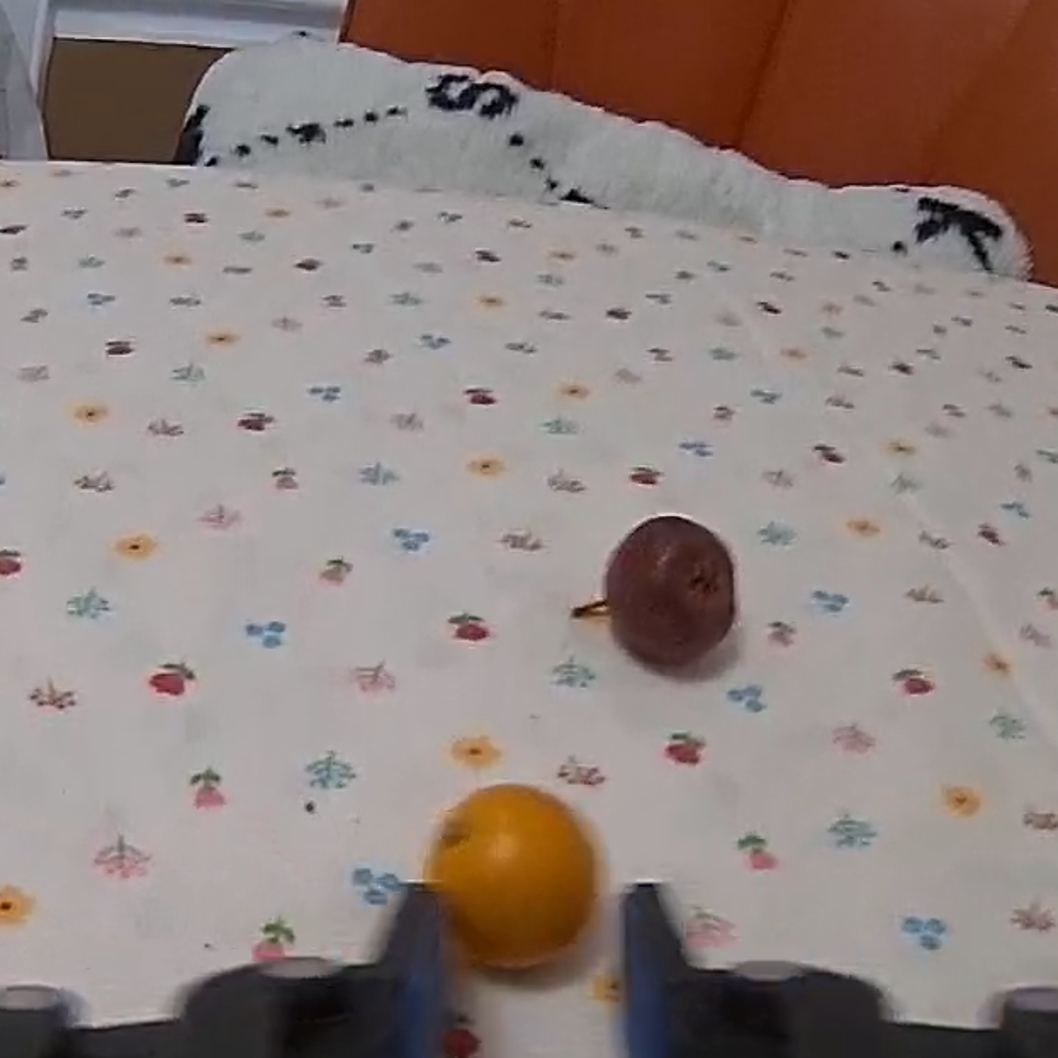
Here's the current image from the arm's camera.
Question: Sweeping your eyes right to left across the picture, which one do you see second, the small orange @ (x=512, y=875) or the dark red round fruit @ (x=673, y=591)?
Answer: the small orange

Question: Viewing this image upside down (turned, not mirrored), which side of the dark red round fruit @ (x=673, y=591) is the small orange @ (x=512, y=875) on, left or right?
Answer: right

